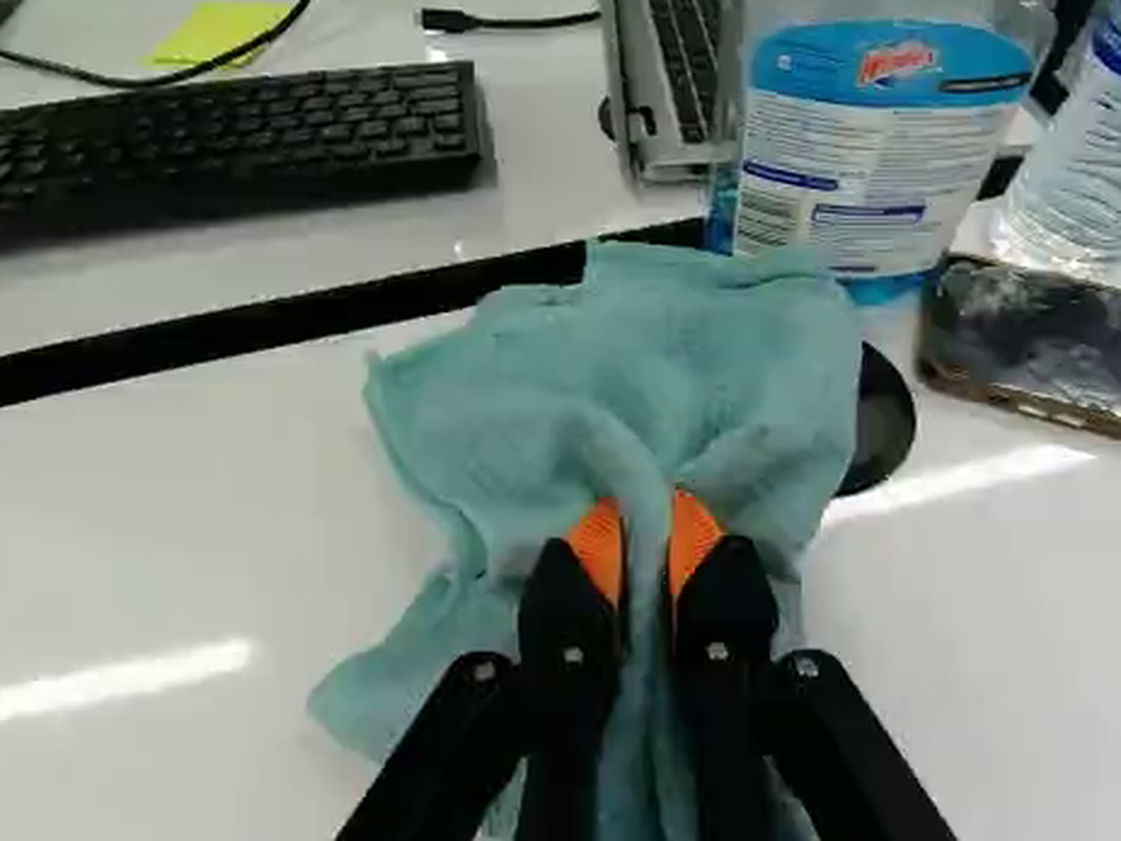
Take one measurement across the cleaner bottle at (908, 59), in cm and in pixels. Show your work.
Real span ≈ 10.4 cm
Edges: (722, 50), (1034, 66)
Apparent span = √((1034 - 722)² + (66 - 50)²) = 312 px
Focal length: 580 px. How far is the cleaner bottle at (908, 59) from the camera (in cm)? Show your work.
Distance = focal length · real span / apparent span = 580 · 10.4 / 312 = 19.3 cm
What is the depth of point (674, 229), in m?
0.308
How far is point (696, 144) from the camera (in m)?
0.310
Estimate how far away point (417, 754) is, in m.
0.105
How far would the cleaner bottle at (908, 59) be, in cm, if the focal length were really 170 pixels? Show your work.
Distance = focal length · real span / apparent span = 170 · 10.4 / 312 = 5.7 cm
